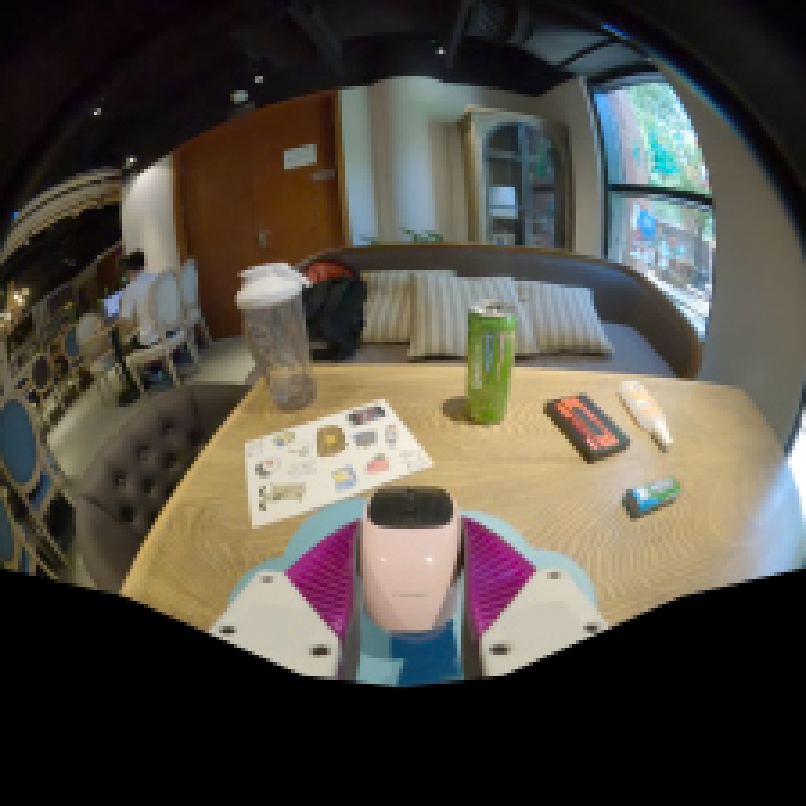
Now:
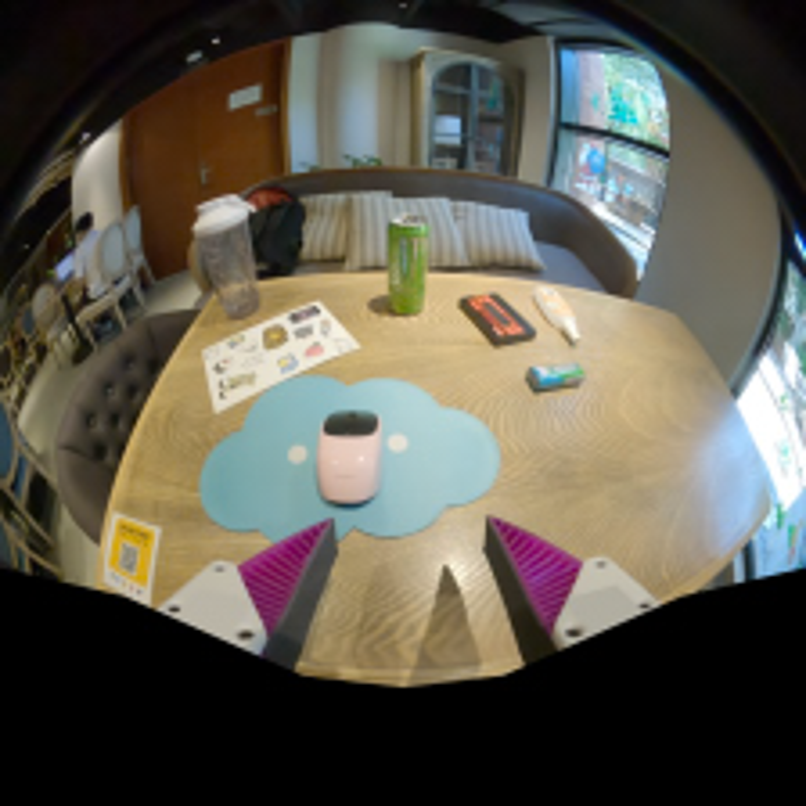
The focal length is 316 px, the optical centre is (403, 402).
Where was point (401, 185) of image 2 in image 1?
[464, 263]
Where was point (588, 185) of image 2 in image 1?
[642, 252]
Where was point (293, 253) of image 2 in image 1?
[354, 334]
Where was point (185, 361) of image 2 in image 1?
[223, 452]
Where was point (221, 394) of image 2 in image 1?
[261, 503]
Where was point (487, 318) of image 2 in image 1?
[578, 427]
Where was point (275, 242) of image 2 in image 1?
[335, 320]
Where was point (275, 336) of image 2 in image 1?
[331, 439]
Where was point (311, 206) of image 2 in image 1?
[372, 283]
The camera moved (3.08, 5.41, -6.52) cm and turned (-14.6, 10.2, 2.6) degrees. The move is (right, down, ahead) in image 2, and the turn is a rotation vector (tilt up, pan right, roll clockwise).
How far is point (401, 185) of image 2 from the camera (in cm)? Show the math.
Same point in image 1: (464, 263)
Lens distortion: too large to triangulate
Depth ≈ 123.0 cm
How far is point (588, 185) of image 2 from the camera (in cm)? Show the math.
Same point in image 1: (642, 252)
Lens distortion: too large to triangulate
Depth ≈ 155.9 cm
